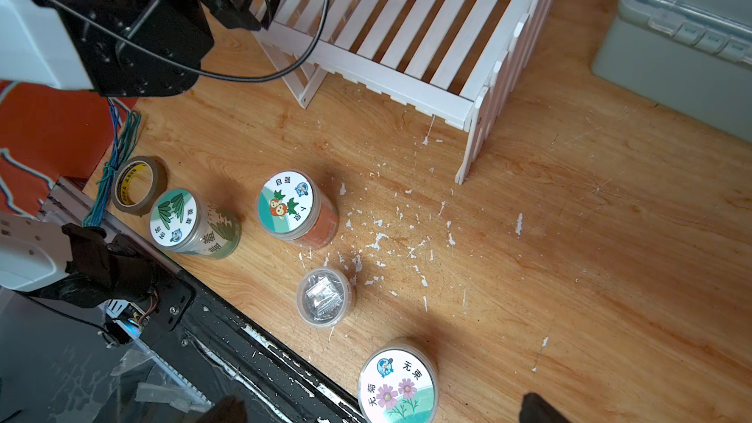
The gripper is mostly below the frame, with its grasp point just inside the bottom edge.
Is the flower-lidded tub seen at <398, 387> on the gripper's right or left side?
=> Right
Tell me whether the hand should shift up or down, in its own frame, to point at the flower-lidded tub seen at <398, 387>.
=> Down
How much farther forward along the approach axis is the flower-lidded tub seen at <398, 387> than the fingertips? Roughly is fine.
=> 14cm
